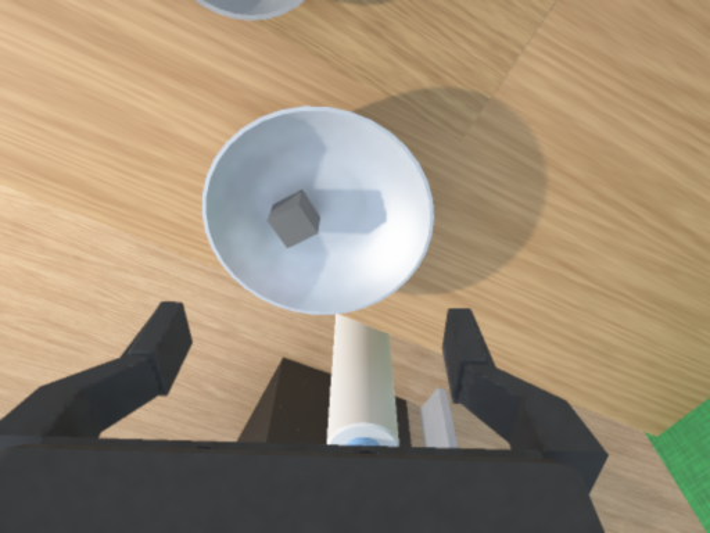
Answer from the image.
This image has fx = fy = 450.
Operator: Is my end effector aligned on the spot at pixel [382, 86] inside 5 cm?
Options: No | Yes
Robot: Yes
Operator: Is the fingertip distance to the spot at pixel [38, 39] shorter than 20 cm?
Options: Yes | No
Robot: No
Operator: If the gripper moves 40 cm in the direction it points, is it still short of the bowl at [348, 201], or not?
Options: Yes | No
Robot: No
